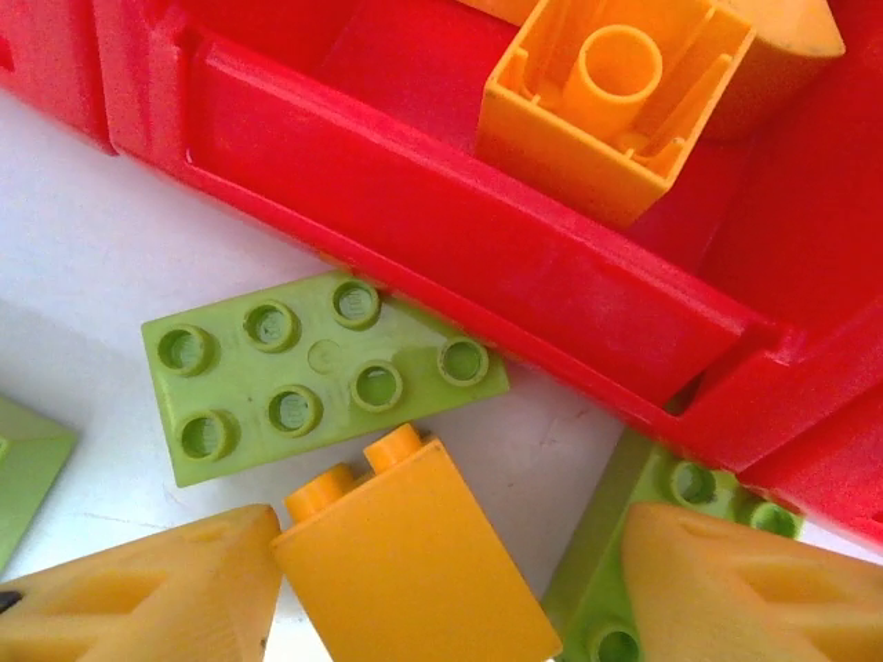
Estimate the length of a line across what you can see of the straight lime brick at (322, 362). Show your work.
Actual size ≈ 3.1 cm
Opposite edges: (300, 281), (344, 439)
Apparent size = √((344 - 300)² + (439 - 281)²) = 164 px
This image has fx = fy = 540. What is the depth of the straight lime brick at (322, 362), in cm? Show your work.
Depth = focal length × actual size / apparent size = 540 × 3.1 / 164 = 10.2 cm
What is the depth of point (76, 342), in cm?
11.8
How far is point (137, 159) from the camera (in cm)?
8.8
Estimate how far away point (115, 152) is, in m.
0.094
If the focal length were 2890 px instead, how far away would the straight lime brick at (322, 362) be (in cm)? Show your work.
Depth = focal length × actual size / apparent size = 2890 × 3.1 / 164 = 54.6 cm
